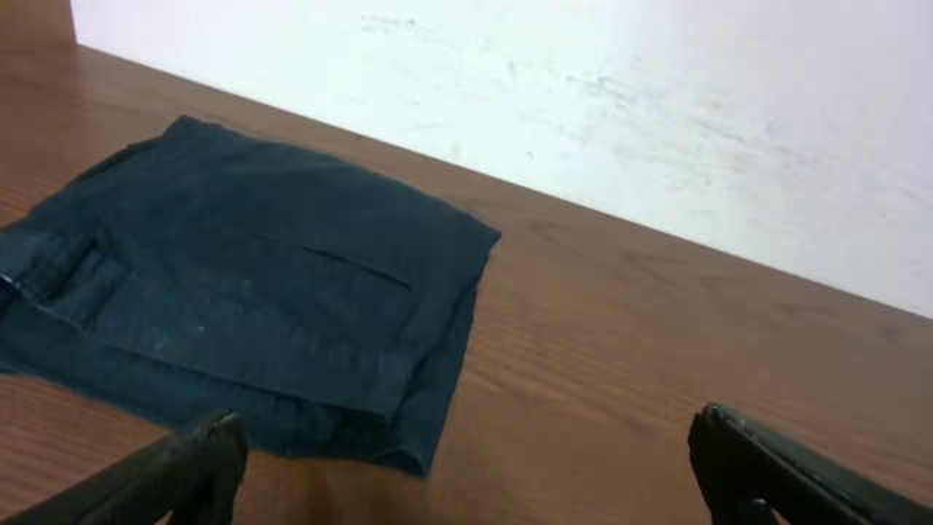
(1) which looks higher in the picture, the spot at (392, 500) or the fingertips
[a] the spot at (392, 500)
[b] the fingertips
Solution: b
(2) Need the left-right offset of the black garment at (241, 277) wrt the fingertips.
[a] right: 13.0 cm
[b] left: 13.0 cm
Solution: b
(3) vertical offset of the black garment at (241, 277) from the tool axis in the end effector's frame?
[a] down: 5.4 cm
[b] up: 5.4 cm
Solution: a
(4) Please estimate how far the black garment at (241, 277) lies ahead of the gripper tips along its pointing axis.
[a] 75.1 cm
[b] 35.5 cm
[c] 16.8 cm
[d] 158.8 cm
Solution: c
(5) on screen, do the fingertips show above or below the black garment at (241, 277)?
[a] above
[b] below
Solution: b
